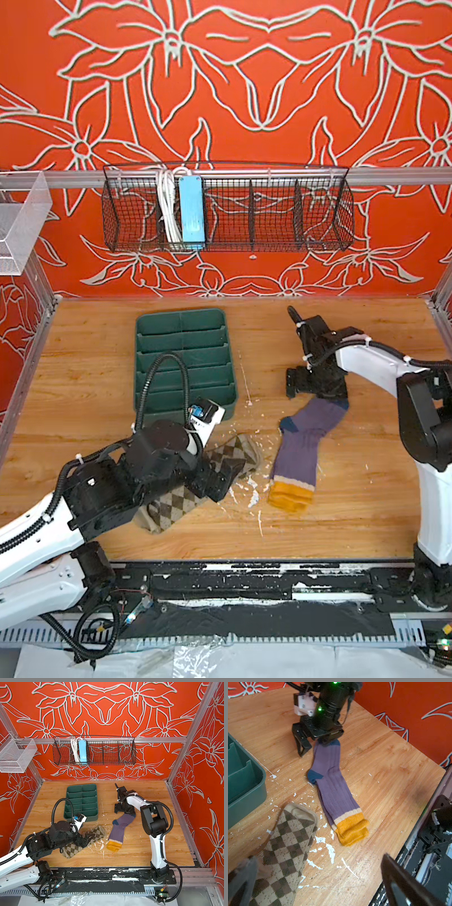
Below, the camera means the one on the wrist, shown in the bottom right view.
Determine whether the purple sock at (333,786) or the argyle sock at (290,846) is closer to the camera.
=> Should be the argyle sock.
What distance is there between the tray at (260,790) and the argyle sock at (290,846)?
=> It comes to 12.3cm.
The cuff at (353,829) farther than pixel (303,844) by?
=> By about 5.1cm.
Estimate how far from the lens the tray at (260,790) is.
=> The camera is 21.7cm from the tray at (260,790).
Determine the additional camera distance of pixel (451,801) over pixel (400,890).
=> I'd say 39.1cm.
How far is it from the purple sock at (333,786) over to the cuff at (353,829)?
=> 11.5cm or so.
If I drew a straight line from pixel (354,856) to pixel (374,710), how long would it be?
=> That's roughly 67.4cm.
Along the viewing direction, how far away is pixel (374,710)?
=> About 68.1cm.
